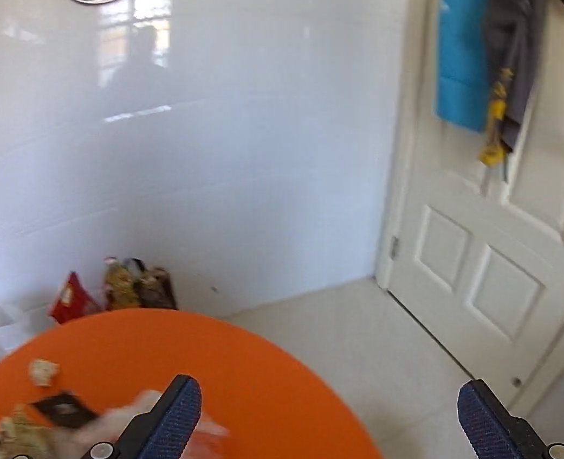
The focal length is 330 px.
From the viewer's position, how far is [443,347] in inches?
55.59

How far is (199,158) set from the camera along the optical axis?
4.111 ft

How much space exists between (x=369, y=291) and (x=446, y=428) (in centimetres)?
87.4

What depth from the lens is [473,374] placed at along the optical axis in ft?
4.165

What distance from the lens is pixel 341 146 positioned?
1.498 m

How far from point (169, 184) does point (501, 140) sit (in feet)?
3.913

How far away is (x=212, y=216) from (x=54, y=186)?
0.658 meters

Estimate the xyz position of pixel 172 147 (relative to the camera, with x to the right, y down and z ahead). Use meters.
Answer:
(-0.407, -0.309, 1.186)

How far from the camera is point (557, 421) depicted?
0.829m

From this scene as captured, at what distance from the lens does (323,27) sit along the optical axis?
3.885 ft

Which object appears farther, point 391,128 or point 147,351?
point 391,128

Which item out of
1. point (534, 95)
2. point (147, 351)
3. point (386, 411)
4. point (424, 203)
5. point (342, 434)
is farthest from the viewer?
point (424, 203)

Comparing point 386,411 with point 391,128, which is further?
point 391,128

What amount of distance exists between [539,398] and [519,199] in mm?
792

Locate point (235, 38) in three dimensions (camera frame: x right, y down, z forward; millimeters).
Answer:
(-183, -695, 1087)

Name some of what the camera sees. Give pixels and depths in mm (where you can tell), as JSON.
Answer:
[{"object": "round orange table", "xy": [228, 396], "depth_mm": 434}, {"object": "crumpled scrap", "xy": [41, 373]}, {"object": "dark flat wrapper", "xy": [64, 410]}]

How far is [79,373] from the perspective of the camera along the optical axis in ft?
1.489

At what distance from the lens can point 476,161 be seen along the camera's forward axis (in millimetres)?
1129
